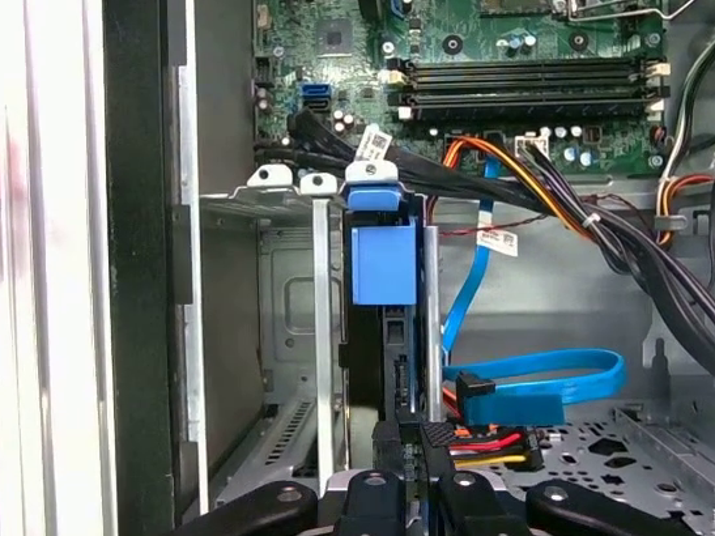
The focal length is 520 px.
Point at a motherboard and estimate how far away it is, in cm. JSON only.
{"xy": [430, 34], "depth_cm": 31.2}
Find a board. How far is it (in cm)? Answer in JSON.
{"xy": [315, 38], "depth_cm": 31.4}
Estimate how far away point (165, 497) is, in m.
0.161
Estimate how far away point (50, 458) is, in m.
0.344
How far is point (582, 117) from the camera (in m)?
0.304
